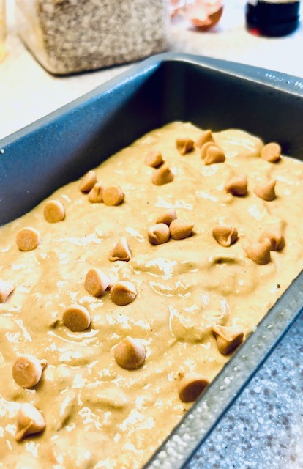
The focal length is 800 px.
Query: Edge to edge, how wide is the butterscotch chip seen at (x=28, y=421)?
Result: 0.4 inches or so.
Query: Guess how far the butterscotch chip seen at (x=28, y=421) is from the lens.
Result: Its depth is about 9.3 inches.
